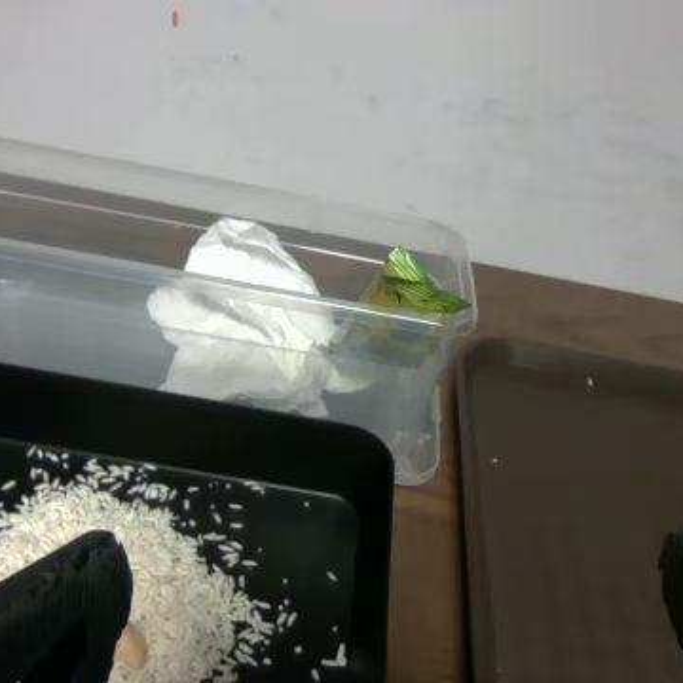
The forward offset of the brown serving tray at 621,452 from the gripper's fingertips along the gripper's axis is 26.1 cm.
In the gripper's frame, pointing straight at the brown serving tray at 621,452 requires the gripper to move down.
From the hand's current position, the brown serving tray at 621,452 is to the right.
